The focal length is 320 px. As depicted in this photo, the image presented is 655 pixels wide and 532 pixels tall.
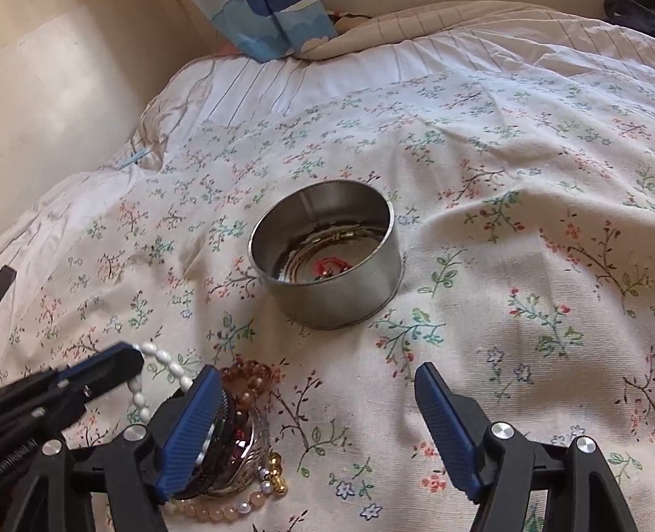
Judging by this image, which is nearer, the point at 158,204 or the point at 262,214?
the point at 262,214

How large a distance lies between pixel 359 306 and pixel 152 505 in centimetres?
16.2

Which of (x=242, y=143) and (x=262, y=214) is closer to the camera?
(x=262, y=214)

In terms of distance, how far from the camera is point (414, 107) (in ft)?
1.197

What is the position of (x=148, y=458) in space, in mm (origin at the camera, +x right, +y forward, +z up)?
(-46, 60, -49)

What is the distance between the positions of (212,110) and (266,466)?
0.717 m

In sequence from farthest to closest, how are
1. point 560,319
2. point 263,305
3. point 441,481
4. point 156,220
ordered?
1. point 156,220
2. point 263,305
3. point 560,319
4. point 441,481

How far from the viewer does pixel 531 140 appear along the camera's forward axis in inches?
8.25

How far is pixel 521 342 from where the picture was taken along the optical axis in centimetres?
13.6

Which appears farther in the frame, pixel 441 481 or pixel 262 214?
pixel 262 214

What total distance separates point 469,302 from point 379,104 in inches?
14.40

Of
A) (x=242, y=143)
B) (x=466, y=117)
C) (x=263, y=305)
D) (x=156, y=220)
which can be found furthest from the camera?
(x=242, y=143)

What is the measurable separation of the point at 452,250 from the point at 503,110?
19.7 centimetres

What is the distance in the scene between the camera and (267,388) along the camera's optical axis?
0.182 metres

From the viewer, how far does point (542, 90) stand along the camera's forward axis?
0.290 m

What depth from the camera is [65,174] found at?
0.596 meters

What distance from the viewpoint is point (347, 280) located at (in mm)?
174

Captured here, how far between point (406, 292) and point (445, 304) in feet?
0.101

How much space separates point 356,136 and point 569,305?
0.287 meters

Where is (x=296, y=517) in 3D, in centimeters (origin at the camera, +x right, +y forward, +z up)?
(-1.4, 11.1, -11.7)

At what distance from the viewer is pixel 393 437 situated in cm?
13.3

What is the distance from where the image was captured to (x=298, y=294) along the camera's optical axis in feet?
0.593

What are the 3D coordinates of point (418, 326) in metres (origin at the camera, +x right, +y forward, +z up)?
(0.052, 0.172, -0.034)
